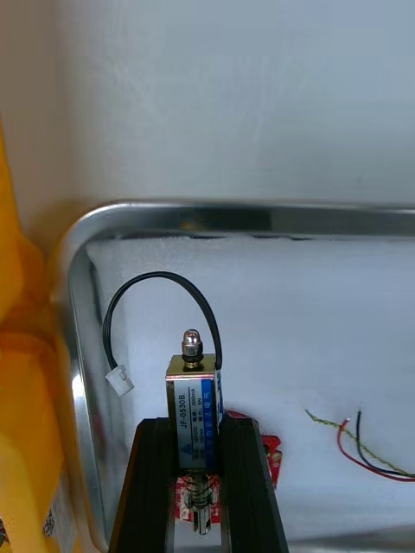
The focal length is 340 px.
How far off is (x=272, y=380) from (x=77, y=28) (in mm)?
202

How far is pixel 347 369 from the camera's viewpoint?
20.3 cm

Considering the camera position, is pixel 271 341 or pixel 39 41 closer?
pixel 39 41

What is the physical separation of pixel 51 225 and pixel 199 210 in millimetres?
79

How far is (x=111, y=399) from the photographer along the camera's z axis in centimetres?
20.0

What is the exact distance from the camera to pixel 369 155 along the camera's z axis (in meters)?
0.160

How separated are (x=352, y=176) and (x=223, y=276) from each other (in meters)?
0.079

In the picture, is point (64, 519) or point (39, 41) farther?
point (64, 519)

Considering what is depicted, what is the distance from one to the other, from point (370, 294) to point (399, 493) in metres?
0.172

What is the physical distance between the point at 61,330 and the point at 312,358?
0.456ft

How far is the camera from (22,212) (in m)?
0.164

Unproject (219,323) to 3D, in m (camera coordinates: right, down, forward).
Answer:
(0.011, 0.031, 0.188)

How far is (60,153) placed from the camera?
0.155m

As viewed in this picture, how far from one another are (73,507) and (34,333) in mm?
112

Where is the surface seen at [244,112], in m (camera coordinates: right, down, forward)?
(0.020, -0.070, 0.151)

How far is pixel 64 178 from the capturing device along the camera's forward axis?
0.159 meters

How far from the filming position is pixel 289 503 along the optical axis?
0.245 metres

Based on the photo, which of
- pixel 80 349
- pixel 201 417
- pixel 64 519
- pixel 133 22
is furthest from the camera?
pixel 64 519

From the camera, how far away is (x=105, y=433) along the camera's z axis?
20.3 centimetres

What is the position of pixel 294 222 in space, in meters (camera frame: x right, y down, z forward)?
(0.040, -0.019, 0.142)

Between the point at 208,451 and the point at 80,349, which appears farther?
the point at 80,349

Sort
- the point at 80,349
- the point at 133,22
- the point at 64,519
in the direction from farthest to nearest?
the point at 64,519, the point at 80,349, the point at 133,22

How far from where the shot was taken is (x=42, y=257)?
172 mm
